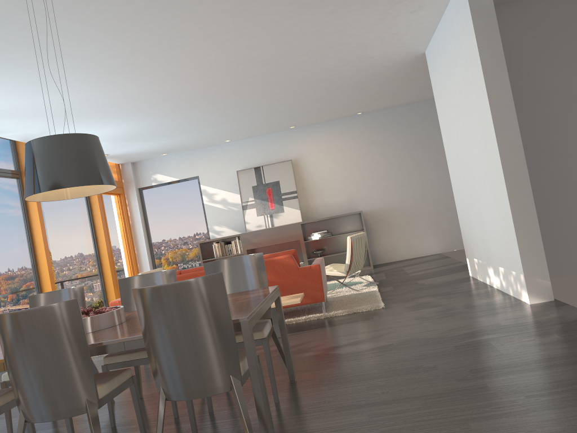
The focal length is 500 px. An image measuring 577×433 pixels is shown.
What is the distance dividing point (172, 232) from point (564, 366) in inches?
358

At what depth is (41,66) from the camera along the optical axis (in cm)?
498

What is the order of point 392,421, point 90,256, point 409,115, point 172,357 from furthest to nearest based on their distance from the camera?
1. point 409,115
2. point 90,256
3. point 392,421
4. point 172,357

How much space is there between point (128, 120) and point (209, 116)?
1.33 metres

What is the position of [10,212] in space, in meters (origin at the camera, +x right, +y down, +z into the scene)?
(-4.08, 0.00, 7.35)

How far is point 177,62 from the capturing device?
5.56 meters

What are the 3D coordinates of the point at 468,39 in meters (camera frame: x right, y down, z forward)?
(1.77, -1.70, 4.92)

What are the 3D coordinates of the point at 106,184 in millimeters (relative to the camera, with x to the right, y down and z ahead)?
(-1161, -175, 3183)

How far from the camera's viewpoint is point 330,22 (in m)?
5.25

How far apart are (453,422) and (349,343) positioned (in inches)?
77.8

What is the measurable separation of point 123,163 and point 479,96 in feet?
26.7

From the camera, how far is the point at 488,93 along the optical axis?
15.3 ft

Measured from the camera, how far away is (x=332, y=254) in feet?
32.8

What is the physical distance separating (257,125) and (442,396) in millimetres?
7423

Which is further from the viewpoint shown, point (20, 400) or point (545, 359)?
point (545, 359)

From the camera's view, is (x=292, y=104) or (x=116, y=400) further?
(x=292, y=104)

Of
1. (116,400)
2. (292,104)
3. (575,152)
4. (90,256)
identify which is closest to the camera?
(116,400)

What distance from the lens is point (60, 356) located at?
248cm

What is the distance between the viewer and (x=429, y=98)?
10.2 metres

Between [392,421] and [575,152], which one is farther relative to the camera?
[575,152]

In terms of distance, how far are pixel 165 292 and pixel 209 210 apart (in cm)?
858

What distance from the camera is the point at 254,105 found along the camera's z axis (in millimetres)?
8058

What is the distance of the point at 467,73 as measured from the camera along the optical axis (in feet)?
16.9
